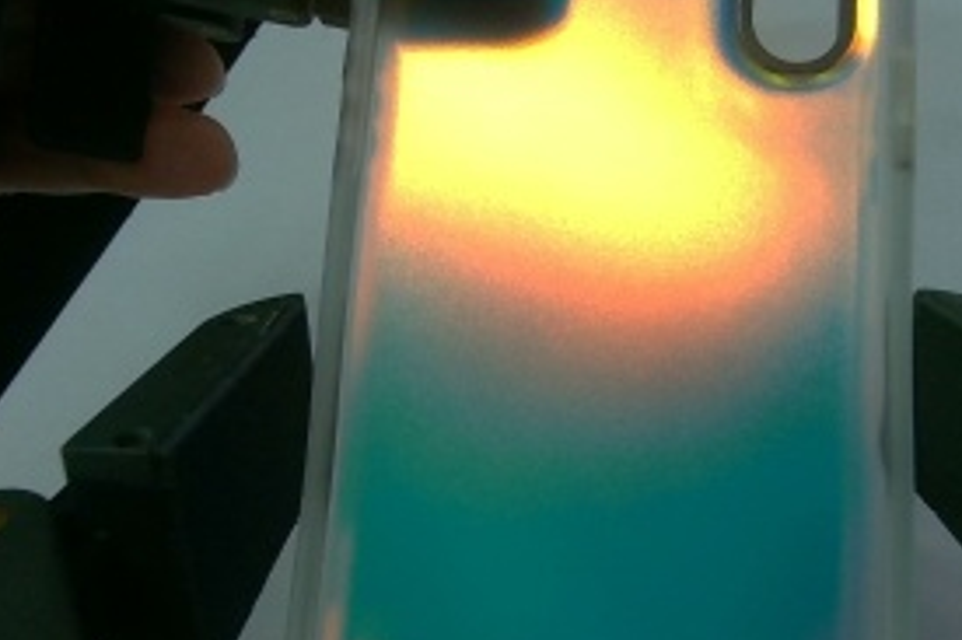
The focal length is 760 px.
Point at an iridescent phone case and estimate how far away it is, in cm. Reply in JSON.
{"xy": [599, 578], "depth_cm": 8.1}
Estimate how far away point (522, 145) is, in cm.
8.6
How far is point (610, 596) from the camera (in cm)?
8.0
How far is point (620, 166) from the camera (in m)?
0.09
